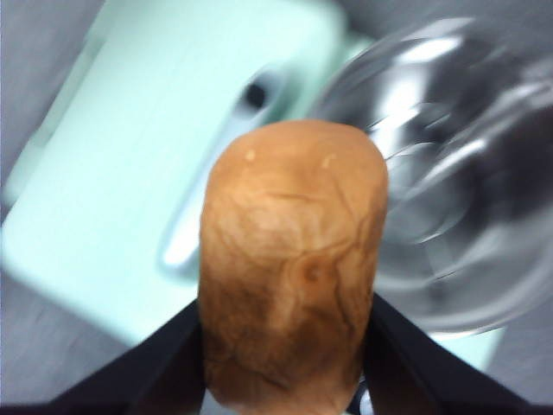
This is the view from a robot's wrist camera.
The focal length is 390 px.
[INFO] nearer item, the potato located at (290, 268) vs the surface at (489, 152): potato located at (290, 268)
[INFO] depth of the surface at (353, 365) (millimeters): 94
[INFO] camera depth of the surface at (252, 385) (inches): 3.6
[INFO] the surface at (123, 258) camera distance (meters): 0.267
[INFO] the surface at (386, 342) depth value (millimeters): 88
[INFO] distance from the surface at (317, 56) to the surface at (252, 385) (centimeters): 22.1
